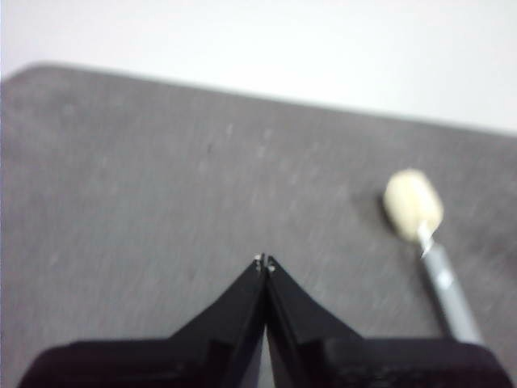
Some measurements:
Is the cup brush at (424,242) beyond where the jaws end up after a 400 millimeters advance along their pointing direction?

no

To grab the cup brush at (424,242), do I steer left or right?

right

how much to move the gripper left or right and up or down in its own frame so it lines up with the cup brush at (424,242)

right: 170 millimeters, down: 114 millimeters

